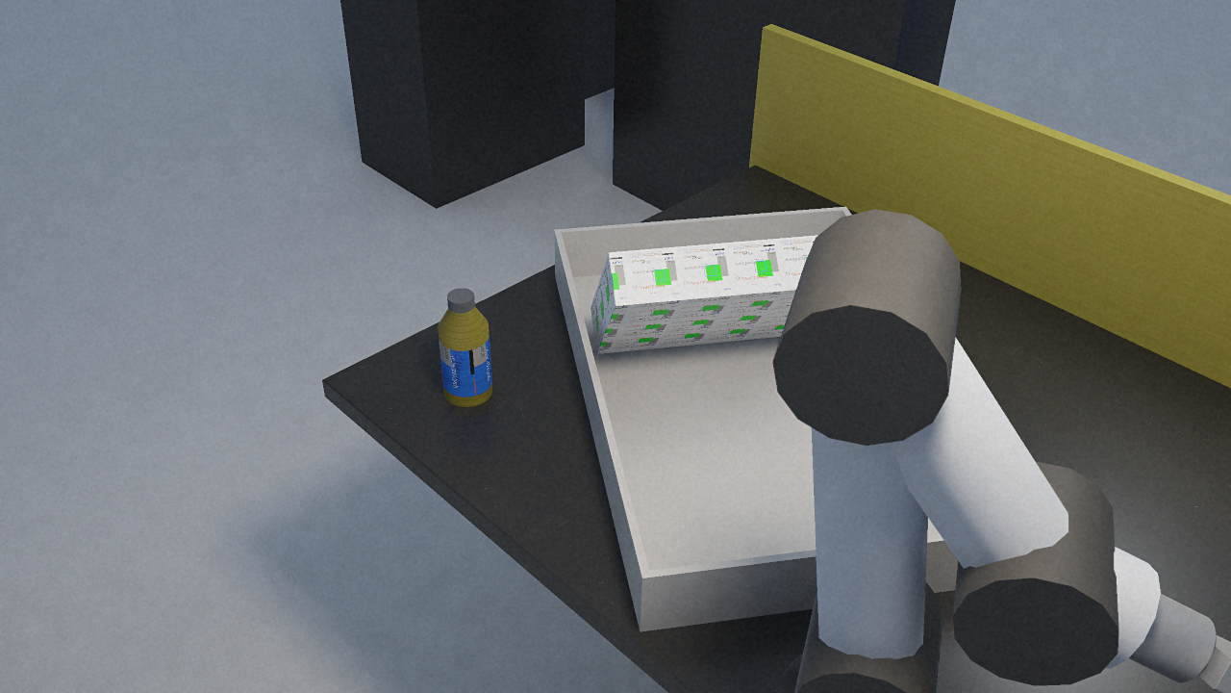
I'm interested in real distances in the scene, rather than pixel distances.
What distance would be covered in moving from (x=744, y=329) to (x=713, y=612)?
0.414 m

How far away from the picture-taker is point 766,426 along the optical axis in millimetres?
1301

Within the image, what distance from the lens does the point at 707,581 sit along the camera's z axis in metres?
1.045

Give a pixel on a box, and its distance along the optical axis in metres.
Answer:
[696, 294], 1.226 metres

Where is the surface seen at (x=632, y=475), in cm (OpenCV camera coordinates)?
(1.8, 14.0, 123.4)

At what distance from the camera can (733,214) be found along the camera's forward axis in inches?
66.08

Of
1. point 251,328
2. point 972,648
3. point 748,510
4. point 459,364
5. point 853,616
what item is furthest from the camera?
point 251,328

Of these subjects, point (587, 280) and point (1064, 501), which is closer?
point (1064, 501)

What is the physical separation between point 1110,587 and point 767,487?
1.602 feet

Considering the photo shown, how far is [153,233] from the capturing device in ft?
9.596

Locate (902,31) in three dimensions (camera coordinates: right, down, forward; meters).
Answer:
(0.574, -0.629, 2.282)

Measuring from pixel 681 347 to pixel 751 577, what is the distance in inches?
16.61

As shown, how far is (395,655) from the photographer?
74.72 inches

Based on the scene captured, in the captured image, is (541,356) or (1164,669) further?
(541,356)

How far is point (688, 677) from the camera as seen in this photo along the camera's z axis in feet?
3.387

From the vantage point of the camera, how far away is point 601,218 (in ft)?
9.908

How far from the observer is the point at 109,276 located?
2766 mm

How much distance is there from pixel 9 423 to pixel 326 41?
6.548 ft
